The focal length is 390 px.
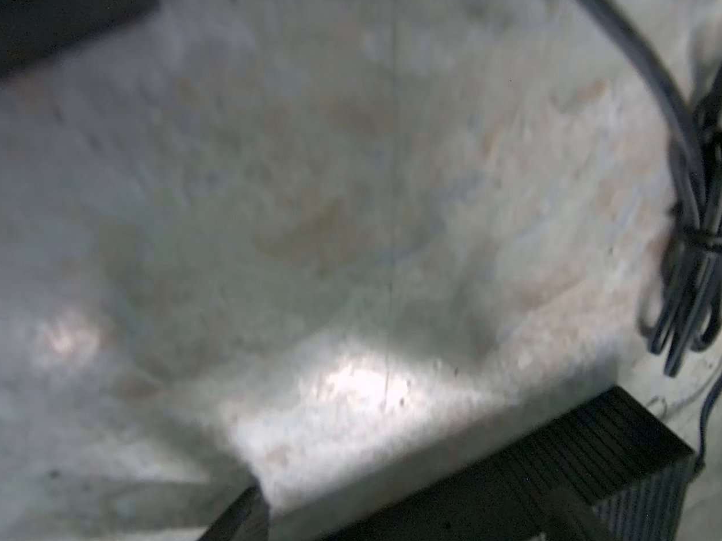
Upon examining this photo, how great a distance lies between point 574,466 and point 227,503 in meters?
0.091

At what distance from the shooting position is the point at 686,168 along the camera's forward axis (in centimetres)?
8.9

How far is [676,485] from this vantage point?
97mm

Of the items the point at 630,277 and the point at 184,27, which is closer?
the point at 184,27

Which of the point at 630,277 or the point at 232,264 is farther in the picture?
the point at 630,277

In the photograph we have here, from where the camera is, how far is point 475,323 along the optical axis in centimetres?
9.4

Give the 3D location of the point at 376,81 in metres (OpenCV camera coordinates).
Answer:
(0.003, -0.031, 0.069)

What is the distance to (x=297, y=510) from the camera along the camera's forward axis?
101 millimetres

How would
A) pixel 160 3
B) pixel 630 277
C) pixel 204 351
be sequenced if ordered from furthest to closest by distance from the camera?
pixel 630 277 → pixel 204 351 → pixel 160 3

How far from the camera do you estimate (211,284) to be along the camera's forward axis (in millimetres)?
75

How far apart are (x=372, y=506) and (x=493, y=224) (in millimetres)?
80

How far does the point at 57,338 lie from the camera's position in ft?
0.237

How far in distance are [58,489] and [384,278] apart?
0.075 m

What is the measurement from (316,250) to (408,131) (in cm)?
2.8

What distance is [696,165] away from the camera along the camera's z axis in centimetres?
8.8

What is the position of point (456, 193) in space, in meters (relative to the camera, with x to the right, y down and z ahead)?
(0.021, -0.015, 0.081)

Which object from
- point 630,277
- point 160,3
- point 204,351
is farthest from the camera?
point 630,277

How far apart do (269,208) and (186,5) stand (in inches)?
1.16

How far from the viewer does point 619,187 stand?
0.090 metres

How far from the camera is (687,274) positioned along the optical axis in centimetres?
9.5

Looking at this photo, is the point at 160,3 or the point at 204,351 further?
the point at 204,351

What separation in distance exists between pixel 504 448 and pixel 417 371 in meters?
0.045

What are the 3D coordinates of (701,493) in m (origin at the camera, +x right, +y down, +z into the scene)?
(0.167, 0.101, 0.168)
